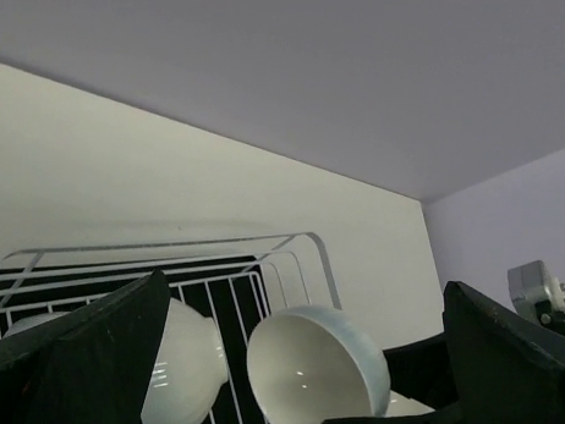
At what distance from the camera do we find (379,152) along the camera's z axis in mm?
786

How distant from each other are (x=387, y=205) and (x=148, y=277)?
0.818 metres

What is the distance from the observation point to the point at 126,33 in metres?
0.479

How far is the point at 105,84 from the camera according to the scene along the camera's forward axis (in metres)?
0.545

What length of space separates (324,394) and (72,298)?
0.224 m

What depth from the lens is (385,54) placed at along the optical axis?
0.549 meters

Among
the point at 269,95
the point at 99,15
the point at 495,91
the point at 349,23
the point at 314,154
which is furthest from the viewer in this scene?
the point at 314,154

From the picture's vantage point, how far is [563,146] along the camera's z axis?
854 millimetres

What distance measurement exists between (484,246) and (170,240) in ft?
2.214

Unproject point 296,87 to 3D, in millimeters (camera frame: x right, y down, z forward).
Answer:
(18, -152, 591)

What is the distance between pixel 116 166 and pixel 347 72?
28.6cm

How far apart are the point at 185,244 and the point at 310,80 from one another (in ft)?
0.802

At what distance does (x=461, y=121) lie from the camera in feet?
2.367

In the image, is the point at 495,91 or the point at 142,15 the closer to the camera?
the point at 142,15

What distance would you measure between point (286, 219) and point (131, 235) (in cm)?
24.7

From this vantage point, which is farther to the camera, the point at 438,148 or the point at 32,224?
the point at 438,148

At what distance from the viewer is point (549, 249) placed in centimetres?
86.1

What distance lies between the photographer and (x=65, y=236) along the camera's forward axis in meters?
0.476

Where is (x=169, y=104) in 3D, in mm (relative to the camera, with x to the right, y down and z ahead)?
(-135, -129, 592)

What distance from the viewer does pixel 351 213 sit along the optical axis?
2.714 feet

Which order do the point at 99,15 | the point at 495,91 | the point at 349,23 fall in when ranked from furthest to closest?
the point at 495,91 > the point at 349,23 > the point at 99,15

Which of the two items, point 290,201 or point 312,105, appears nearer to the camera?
point 312,105

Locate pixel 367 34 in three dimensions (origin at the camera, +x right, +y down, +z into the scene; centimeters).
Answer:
(9.2, -19.0, 51.5)
